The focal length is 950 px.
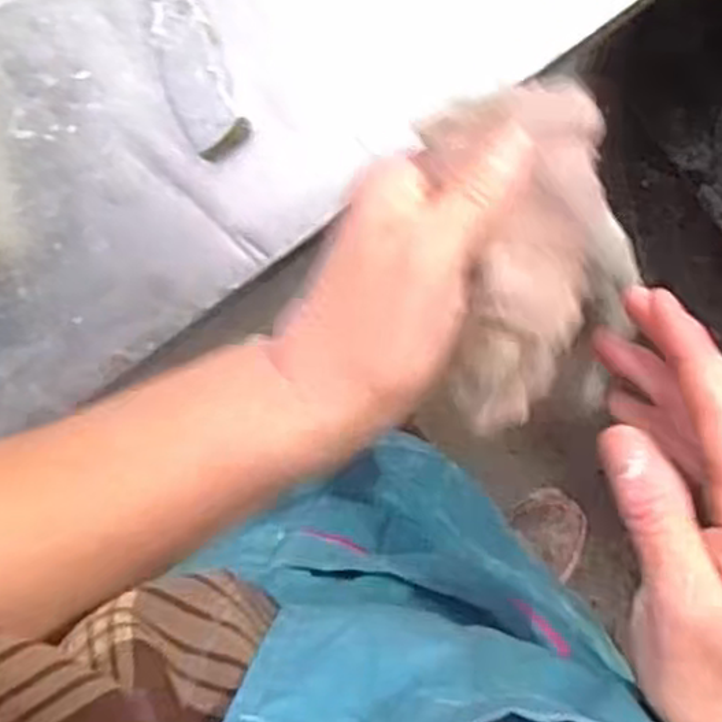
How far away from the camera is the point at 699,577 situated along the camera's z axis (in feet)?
0.963

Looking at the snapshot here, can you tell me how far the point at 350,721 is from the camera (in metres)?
0.267

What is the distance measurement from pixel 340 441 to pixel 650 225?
0.937 metres

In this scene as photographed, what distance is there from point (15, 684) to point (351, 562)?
24.4 cm

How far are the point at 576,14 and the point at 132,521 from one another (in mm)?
312

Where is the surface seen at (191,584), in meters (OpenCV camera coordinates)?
(-0.046, 0.061, 0.297)

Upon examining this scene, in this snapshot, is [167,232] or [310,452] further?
[167,232]

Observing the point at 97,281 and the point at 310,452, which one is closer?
the point at 310,452

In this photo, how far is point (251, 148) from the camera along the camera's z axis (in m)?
0.479

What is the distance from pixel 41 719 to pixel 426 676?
0.102 metres

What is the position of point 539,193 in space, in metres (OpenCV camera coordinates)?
(0.060, -0.056, 0.310)

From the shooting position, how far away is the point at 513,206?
1.008ft

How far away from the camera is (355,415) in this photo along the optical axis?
0.304 meters

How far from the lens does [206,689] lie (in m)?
0.278

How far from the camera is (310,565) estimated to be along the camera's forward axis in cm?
46.6

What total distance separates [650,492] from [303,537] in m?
0.238

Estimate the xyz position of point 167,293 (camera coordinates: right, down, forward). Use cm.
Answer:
(-9.2, -3.6, 48.7)

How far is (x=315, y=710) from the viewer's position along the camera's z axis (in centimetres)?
26.9

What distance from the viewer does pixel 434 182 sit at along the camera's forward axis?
0.308m

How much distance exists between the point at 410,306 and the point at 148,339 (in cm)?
22.6
